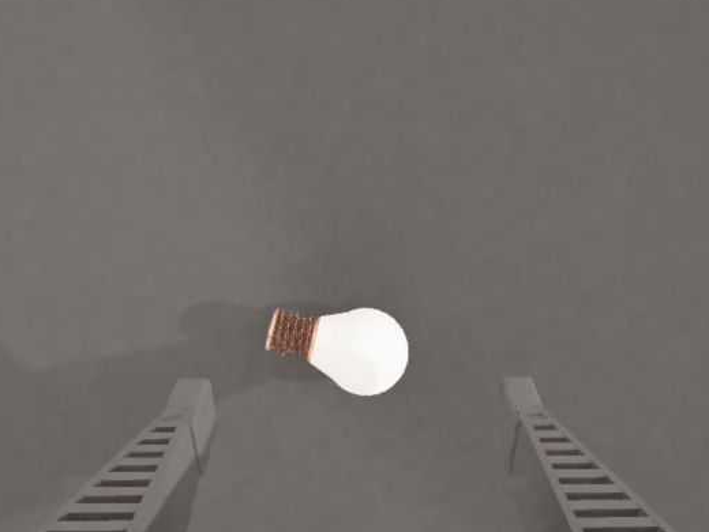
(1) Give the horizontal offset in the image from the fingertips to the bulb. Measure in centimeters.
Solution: left 0.3 centimeters
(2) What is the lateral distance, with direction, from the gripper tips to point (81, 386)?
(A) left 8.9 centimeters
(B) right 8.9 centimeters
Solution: A
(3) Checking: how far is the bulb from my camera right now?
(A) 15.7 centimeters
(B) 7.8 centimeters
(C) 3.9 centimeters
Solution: A
